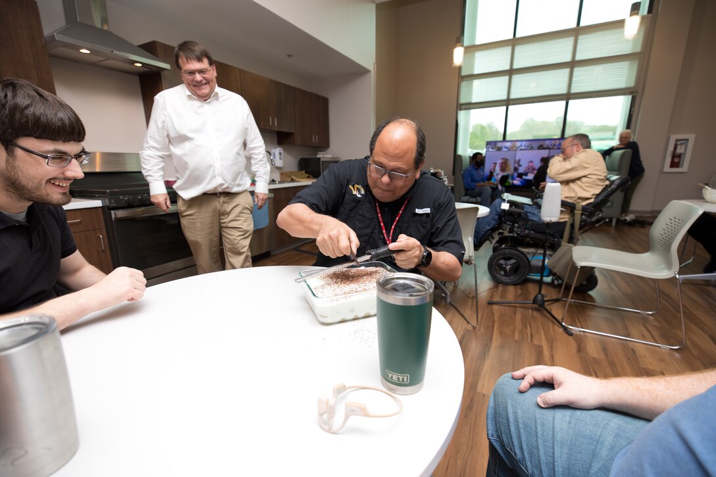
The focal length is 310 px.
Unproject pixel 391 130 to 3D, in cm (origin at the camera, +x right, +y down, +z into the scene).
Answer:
(13, -41, 118)

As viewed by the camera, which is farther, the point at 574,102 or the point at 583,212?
the point at 574,102

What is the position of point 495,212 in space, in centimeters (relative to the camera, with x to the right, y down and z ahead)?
(155, -29, 355)

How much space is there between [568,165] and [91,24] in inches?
174

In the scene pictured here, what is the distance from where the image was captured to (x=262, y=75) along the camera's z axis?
4312mm

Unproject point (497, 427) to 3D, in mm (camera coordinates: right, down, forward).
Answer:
(318, 431, 717)

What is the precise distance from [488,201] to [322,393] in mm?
5965

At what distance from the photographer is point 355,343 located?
67cm

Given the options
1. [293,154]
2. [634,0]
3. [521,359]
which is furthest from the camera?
[634,0]

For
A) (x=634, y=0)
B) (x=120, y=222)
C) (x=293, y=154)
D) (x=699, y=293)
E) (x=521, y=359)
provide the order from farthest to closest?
(x=634, y=0) > (x=293, y=154) > (x=699, y=293) > (x=120, y=222) > (x=521, y=359)

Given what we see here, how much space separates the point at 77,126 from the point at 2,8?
1.90m

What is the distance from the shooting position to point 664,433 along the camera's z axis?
328 mm

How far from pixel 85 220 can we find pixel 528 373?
8.86 feet

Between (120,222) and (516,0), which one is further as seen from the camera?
(516,0)

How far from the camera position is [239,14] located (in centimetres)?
293

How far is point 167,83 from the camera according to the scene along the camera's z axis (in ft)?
9.39

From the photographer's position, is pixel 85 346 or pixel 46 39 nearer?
pixel 85 346

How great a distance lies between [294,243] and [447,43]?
609 cm

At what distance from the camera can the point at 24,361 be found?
0.32 metres

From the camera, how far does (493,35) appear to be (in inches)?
287

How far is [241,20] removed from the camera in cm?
306

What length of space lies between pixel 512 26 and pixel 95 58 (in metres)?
7.98

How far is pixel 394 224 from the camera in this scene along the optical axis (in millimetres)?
1317
